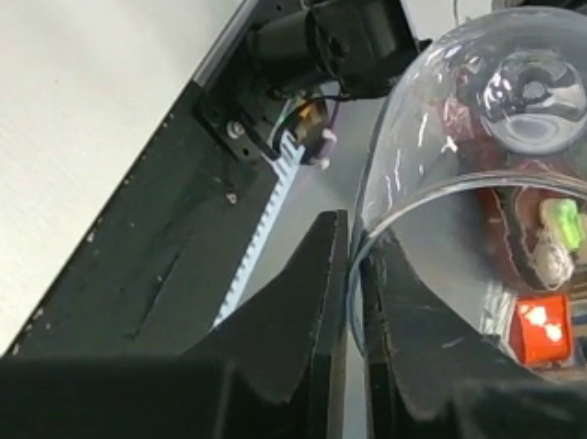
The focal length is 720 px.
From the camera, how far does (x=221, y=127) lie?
535mm

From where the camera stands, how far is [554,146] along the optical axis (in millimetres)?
129

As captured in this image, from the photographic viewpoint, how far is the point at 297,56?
54.2 cm

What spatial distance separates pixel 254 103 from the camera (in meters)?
0.568

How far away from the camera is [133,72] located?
0.485 metres

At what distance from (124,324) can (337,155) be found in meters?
0.293

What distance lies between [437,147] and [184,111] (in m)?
0.402

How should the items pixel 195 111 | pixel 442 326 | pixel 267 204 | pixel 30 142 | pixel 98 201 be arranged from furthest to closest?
pixel 267 204 → pixel 195 111 → pixel 98 201 → pixel 30 142 → pixel 442 326

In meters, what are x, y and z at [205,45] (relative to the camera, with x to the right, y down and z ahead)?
(-0.067, -0.134, 0.546)

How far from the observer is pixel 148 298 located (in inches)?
18.53

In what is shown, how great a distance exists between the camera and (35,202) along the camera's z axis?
41.5cm

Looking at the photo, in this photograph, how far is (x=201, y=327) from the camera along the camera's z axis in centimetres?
50.3

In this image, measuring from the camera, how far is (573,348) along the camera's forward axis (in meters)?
0.146

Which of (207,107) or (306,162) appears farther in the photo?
(306,162)

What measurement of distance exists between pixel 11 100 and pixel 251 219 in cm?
20.7

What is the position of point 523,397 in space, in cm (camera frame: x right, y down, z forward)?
(1.1, 0.8, 3.3)

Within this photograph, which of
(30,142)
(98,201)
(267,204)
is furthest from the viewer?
(267,204)

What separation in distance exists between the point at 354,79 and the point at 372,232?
15.73 inches

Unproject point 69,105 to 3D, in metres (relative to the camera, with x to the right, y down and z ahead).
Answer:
(-0.135, -0.069, 0.440)

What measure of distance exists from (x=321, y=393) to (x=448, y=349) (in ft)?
0.067

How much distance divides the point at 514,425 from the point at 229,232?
50.9cm

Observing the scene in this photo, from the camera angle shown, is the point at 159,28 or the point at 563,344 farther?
the point at 159,28

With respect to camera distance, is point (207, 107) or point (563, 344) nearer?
point (563, 344)
